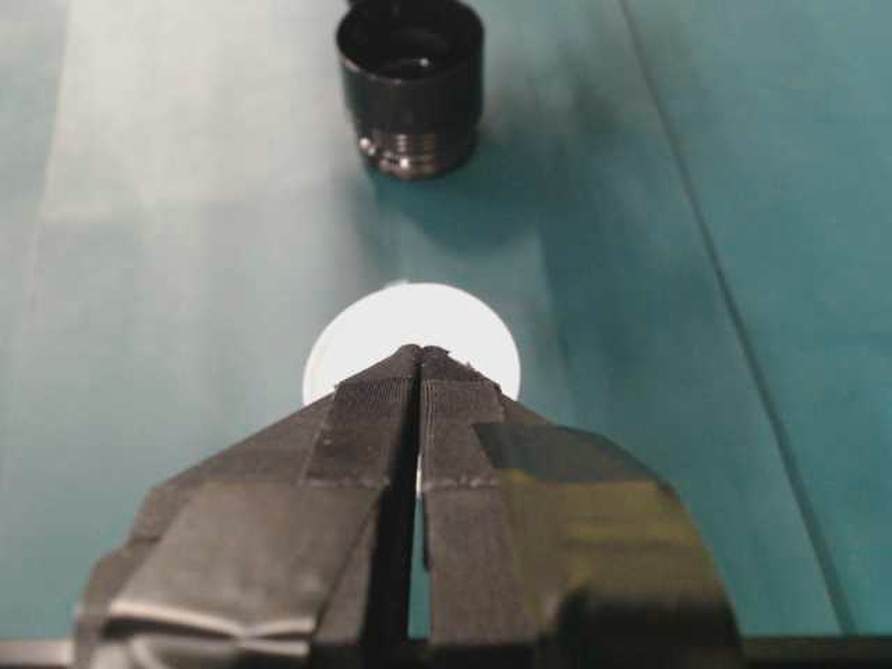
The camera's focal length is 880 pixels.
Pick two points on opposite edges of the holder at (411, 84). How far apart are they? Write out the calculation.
Physical span: about 6.7 cm
Edge pixels: (344, 89), (482, 89)
Apparent span = 482 - 344 = 138 px
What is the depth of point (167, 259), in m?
0.443
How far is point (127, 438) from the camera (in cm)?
39.1
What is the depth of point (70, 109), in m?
0.508
